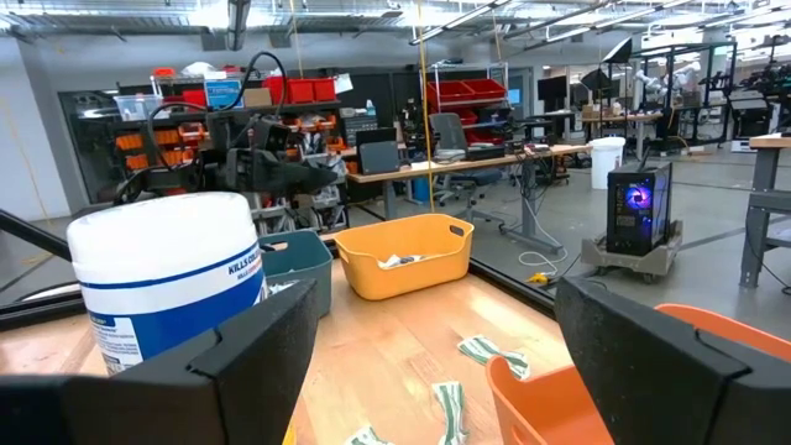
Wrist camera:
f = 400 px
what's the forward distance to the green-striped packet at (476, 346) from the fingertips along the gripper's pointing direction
0.269 meters
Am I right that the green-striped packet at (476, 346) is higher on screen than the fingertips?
no
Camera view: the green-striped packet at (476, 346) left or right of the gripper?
right
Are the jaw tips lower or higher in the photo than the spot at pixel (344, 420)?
higher
